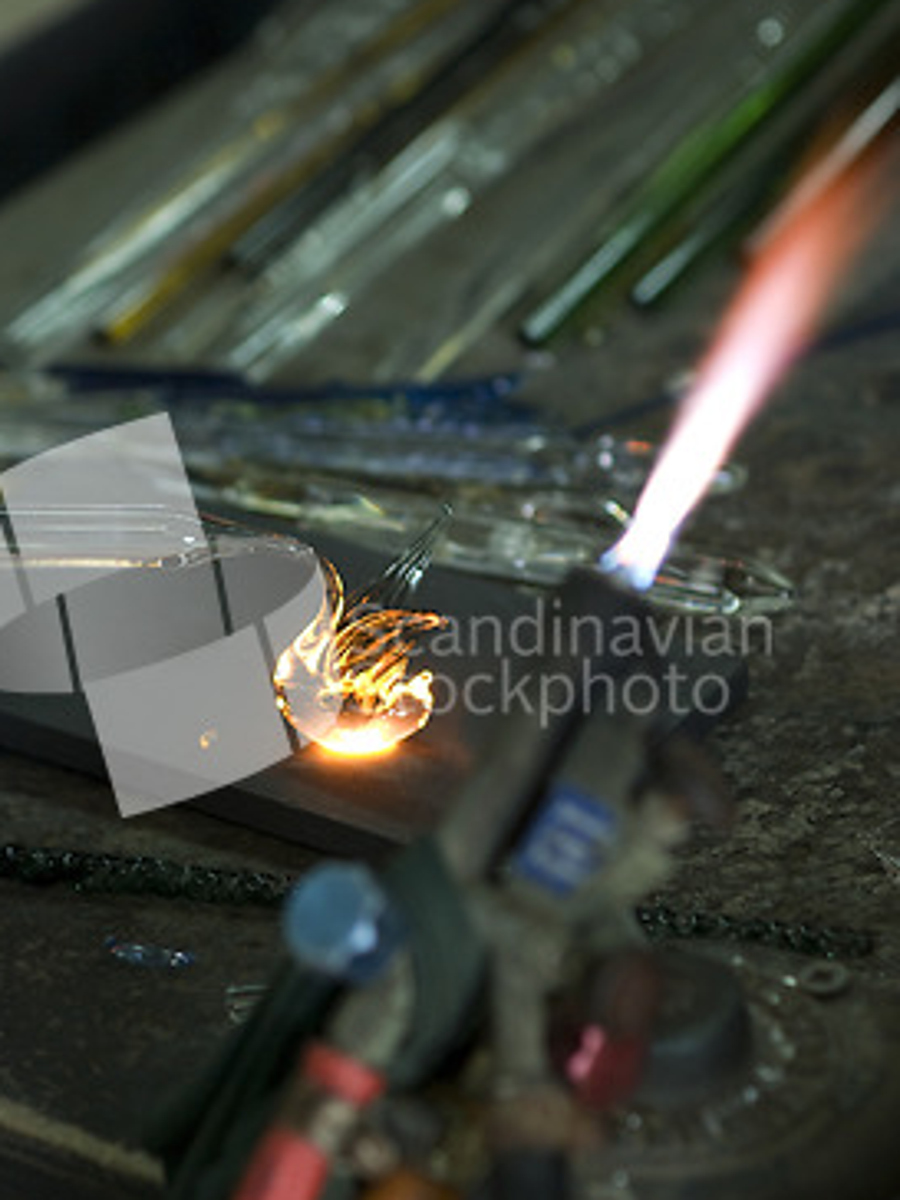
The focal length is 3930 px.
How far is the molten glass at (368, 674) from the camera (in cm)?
92.7
